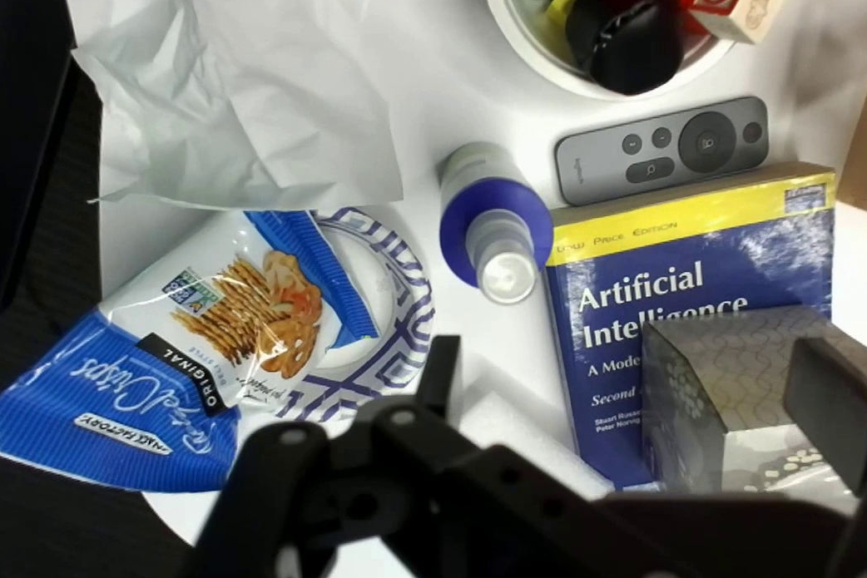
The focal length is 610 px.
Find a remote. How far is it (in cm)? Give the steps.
Position in the image: (672, 149)
Edges: (557, 174), (766, 129)
Size in pixels = sqrt((766 - 557)**2 + (174 - 129)**2) = 214 px
Real size ~ 13.9 cm
Distance = focal length * real size / size in pixels = 610 * 13.9 / 214 = 39.6 cm
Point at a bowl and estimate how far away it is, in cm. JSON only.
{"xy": [542, 47], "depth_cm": 32.2}
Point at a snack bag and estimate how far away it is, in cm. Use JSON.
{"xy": [188, 353], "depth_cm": 33.3}
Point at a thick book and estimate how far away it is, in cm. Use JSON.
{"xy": [713, 247], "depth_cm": 38.0}
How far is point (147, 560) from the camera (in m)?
1.407
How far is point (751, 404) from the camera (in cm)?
29.1
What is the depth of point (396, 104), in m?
0.371
